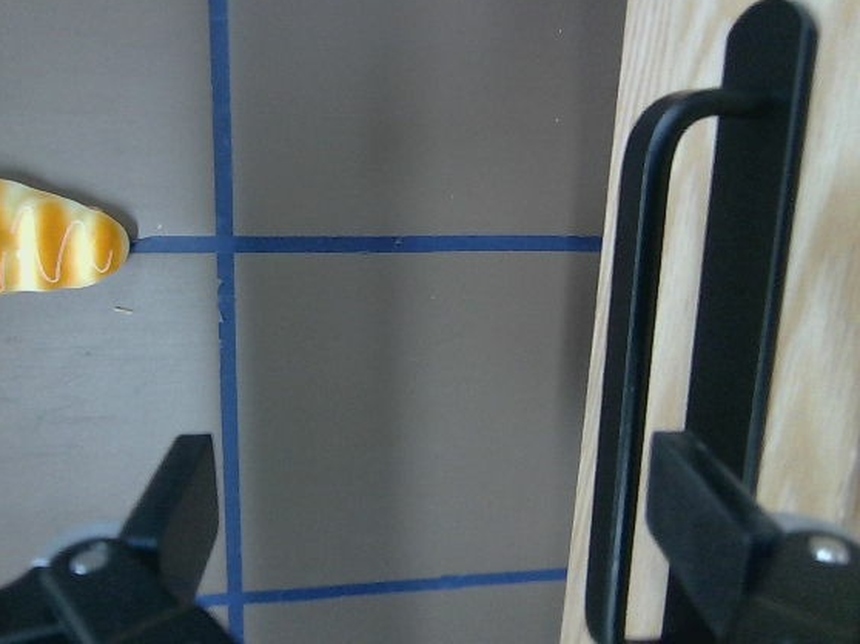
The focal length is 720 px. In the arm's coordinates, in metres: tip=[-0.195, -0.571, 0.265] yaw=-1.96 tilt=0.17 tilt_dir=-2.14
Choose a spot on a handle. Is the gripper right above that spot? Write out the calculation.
Handle: pixel (759, 103)
Where the gripper would land: (332, 233)
Offset right in the image ≈ 0.105 m
Offset up in the image ≈ 0.071 m
Image right, in the arm's axes = (cos(yaw), sin(yaw)) = (cos(-1.96), sin(-1.96)) = (-0.379, -0.925)
Image up, in the arm's axes = (-sin(yaw), cos(yaw)) = (0.925, -0.379)
Move = offset right · image right + offset up · image up = 0.105 · (-0.379, -0.925) + 0.071 · (0.925, -0.379) = (0.026, -0.124) m
Target = tip + move = (-0.195, -0.571) + (0.026, -0.124) = (-0.169, -0.695) m
Length of the move = √(0.026² + (-0.124)²) = 0.127 m
Lined up (within 0.02 m)? 0.127 ≥ 0.02, so no
